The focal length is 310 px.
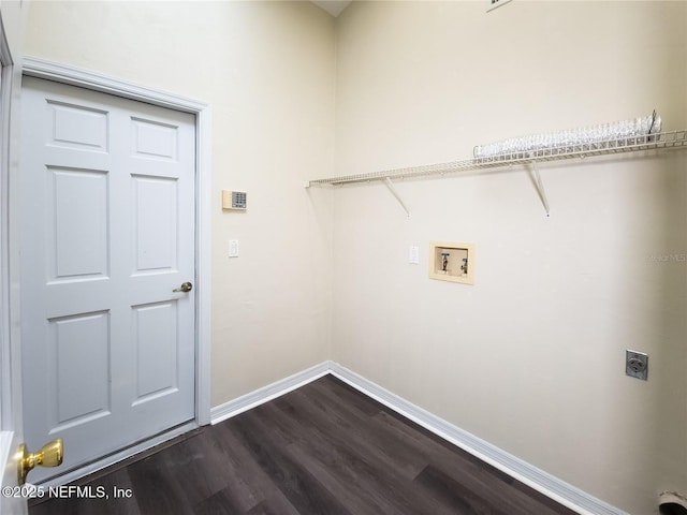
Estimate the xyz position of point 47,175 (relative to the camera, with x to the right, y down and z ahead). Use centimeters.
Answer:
(-148, -41, 153)

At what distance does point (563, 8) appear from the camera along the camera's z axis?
1474mm

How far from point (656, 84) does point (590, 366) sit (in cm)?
126

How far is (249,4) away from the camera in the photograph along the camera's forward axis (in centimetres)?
211

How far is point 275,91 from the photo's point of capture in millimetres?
2299

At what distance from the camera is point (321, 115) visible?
2.62 metres

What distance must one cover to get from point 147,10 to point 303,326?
231 centimetres

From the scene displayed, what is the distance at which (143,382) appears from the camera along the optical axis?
1.88 m

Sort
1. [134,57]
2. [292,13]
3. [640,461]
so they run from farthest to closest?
[292,13]
[134,57]
[640,461]

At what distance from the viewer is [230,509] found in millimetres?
1493

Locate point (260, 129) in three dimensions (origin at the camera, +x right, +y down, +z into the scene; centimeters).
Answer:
(-61, -94, 223)

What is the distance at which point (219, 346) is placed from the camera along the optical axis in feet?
6.97

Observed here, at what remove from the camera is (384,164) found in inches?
91.1

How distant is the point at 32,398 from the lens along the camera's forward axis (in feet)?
5.06

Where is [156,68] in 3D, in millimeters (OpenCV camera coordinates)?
(-1081, -1094, 1765)

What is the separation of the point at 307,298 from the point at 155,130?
5.28 feet

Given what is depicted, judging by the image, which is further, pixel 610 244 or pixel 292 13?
pixel 292 13

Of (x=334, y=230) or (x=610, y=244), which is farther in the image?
(x=334, y=230)

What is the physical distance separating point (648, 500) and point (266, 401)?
2.18 m

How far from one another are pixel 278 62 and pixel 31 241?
1912 millimetres

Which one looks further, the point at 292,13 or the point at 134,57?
the point at 292,13

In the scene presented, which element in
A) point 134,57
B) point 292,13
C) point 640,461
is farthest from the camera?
point 292,13

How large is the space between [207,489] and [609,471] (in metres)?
1.97
